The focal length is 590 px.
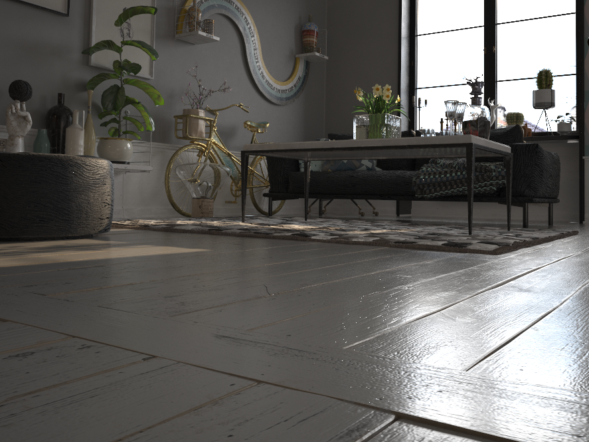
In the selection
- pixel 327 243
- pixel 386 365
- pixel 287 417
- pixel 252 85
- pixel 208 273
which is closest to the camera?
pixel 287 417

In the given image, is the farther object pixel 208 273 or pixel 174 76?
pixel 174 76

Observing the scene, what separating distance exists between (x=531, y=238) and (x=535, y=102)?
126 inches

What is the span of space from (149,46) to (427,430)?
4.12 meters

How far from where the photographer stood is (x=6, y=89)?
3.69 m

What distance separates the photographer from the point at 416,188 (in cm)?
425

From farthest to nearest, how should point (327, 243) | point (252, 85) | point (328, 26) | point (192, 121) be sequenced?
point (328, 26), point (252, 85), point (192, 121), point (327, 243)

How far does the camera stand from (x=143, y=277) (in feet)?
4.51

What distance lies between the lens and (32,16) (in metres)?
3.79

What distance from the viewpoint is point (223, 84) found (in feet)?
17.4

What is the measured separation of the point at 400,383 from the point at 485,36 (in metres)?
5.89

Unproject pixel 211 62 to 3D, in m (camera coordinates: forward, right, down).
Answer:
(5.16, -0.74, -1.42)

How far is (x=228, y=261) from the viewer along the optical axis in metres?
1.73

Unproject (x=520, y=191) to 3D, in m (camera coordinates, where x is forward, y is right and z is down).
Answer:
(3.92, 1.52, -0.20)

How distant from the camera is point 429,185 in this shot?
13.7 feet

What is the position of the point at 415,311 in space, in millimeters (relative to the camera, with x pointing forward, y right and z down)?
(1016, 207, 153)

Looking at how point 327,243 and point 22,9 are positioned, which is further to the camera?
point 22,9

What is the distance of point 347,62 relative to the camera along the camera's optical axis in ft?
21.5

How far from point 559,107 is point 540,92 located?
31802 millimetres

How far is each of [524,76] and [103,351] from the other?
37923 mm

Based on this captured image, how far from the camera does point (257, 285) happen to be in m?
1.28

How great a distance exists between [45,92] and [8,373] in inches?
144

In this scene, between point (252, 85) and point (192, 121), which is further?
point (252, 85)
